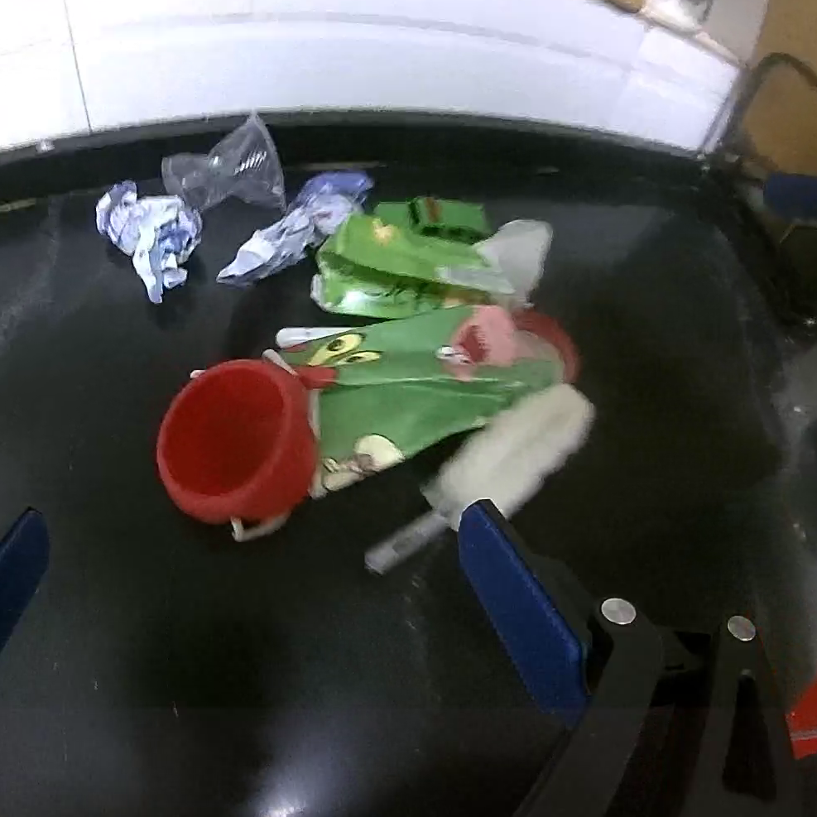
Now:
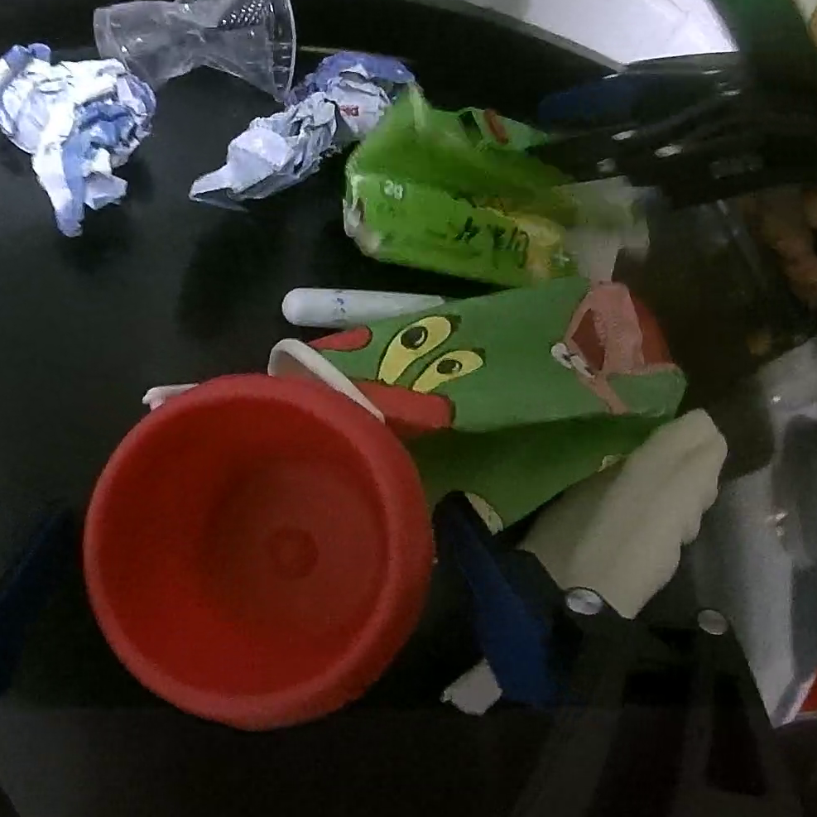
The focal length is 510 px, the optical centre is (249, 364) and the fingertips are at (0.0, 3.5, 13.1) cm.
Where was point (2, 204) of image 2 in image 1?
[114, 285]
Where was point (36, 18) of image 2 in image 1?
[125, 161]
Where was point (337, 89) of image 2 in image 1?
[315, 203]
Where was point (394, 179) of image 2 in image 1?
[346, 261]
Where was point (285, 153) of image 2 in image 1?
[271, 251]
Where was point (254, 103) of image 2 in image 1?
[269, 213]
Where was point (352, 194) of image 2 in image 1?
[319, 272]
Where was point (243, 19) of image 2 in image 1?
[250, 166]
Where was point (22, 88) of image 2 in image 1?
[122, 214]
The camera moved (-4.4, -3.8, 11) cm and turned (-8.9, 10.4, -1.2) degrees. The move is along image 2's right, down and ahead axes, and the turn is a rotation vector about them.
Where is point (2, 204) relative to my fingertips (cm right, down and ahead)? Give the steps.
Same point in image 1: (114, 285)
Lens distortion: too large to triangulate
Depth by eye ≈ 15.9 cm
Right of the camera ≈ -8.8 cm
Down from the camera ≈ -5.7 cm
Offset = (right, down, depth) - fingertips = (-8.8, -5.7, 15.9) - (0.0, 3.5, 13.1) = (-8.8, -9.2, 2.8) cm
Between the fingers? no
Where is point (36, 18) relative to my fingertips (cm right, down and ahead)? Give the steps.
Same point in image 1: (125, 161)
Lens distortion: too large to triangulate
Depth by eye ≈ 17.5 cm
Right of the camera ≈ -9.5 cm
Down from the camera ≈ -15.5 cm
Offset = (right, down, depth) - fingertips = (-9.5, -15.5, 17.5) - (0.0, 3.5, 13.1) = (-9.5, -19.0, 4.4) cm
Between the fingers? no
